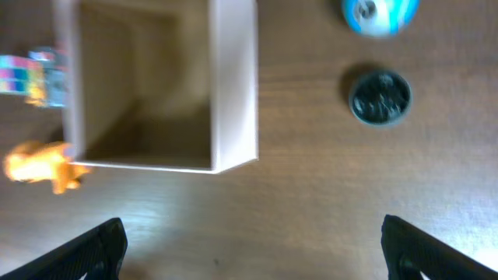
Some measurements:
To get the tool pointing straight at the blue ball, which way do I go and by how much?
right 0.108 m, up 0.076 m
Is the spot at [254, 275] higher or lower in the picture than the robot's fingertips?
lower
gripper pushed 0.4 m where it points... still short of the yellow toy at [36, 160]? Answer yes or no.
no
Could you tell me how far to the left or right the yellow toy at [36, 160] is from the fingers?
left 0.312 m
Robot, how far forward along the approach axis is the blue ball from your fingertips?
0.161 m
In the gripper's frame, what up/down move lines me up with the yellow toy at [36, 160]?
down 0.111 m
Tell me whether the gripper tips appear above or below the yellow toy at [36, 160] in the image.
below
